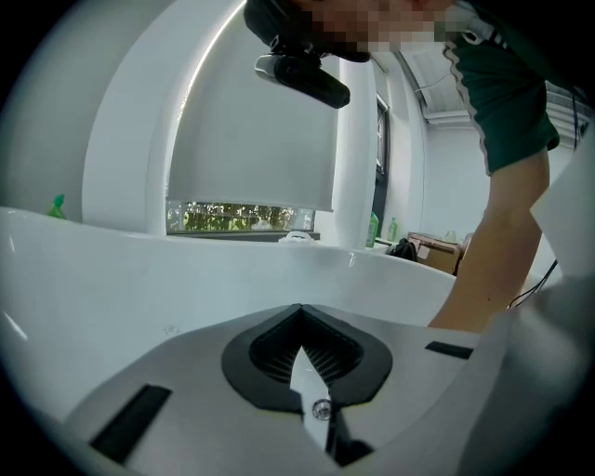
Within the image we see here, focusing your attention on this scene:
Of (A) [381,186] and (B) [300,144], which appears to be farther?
(A) [381,186]

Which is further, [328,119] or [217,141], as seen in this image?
[328,119]

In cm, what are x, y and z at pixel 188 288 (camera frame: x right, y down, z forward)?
(-22.2, 9.9, 22.9)

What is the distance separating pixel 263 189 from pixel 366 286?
1.601 feet

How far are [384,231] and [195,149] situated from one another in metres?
1.530

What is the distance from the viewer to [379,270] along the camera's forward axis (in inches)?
13.17

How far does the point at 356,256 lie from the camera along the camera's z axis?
0.362m

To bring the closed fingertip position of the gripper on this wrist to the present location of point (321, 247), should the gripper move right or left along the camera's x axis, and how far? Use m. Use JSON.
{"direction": "right", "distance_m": 0.048}

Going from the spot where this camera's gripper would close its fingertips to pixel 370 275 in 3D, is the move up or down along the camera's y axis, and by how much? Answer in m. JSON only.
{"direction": "down", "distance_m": 0.043}

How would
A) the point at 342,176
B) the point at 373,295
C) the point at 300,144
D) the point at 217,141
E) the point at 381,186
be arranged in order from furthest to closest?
the point at 381,186 > the point at 342,176 > the point at 300,144 > the point at 217,141 > the point at 373,295

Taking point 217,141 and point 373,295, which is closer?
point 373,295

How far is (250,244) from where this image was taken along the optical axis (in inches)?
11.42

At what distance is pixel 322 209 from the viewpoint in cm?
70.5

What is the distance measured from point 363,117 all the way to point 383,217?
38.82 inches

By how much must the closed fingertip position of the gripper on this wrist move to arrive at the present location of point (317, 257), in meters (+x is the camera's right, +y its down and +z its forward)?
(0.038, -0.005, 0.250)

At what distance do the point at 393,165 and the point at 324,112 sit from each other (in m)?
0.940

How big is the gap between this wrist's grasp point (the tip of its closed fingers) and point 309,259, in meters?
0.244

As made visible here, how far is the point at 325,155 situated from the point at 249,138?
39.1 centimetres

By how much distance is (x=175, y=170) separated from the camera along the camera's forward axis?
32.7cm

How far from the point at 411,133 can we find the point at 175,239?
1.783 meters

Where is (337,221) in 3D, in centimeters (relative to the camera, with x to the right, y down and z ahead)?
(21.2, -9.7, 76.0)

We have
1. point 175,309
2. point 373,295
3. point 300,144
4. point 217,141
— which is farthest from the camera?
point 300,144

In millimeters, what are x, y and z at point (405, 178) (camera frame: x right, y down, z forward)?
(975, -556, 1055)

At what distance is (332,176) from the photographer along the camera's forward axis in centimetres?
71.0

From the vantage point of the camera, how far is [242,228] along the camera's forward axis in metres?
0.731

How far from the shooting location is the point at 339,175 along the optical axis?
71.2cm

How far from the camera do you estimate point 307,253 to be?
0.351 metres
